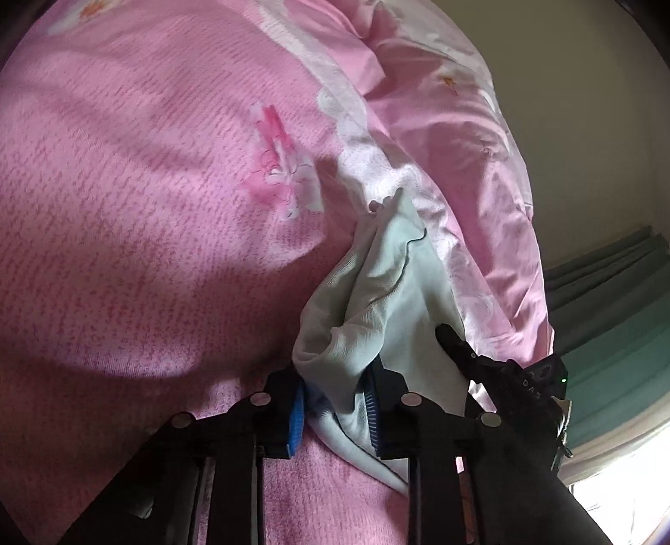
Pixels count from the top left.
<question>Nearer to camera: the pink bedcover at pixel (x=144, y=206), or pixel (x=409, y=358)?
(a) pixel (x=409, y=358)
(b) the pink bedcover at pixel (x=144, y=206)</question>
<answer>(b)</answer>
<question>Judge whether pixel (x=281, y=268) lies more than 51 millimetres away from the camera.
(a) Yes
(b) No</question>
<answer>(a)</answer>
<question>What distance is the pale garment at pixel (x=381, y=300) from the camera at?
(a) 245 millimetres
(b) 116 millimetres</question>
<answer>(b)</answer>
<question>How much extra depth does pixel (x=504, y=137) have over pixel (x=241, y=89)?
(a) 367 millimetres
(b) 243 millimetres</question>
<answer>(b)</answer>
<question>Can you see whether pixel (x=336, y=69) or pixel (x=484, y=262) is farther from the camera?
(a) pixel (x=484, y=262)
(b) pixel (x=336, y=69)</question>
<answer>(a)</answer>
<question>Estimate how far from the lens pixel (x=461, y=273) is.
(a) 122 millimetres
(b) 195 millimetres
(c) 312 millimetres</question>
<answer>(c)</answer>
